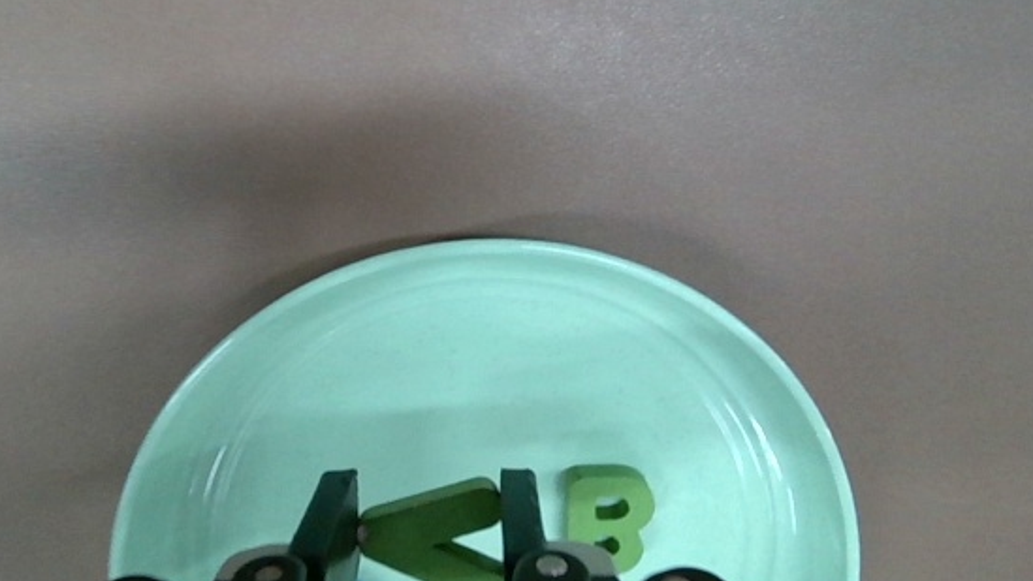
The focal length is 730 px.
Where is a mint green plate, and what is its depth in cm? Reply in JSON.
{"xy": [426, 367], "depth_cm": 20.0}
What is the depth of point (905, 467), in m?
0.213
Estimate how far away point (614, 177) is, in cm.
19.5
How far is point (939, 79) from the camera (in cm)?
19.2
